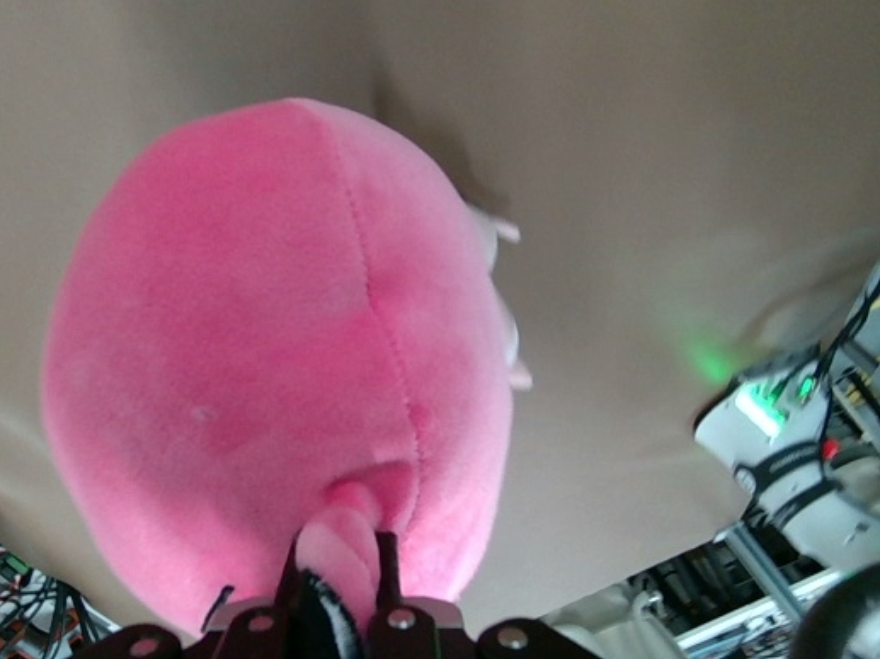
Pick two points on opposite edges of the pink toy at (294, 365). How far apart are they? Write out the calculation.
Real size ≈ 13.7 cm
Opposite edges: (44, 368), (505, 363)
Apparent size = sqrt((505 - 44)^2 + (368 - 363)^2) = 461 px
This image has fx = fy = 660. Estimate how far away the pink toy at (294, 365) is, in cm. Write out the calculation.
Distance from the camera = focal length * real size / apparent size = 660 * 13.7 / 461 = 19.6 cm
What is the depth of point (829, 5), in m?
0.58
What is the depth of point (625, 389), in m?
0.93
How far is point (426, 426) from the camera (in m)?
0.17
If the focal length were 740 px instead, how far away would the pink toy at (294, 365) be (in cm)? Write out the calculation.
Distance from the camera = focal length * real size / apparent size = 740 * 13.7 / 461 = 22.0 cm
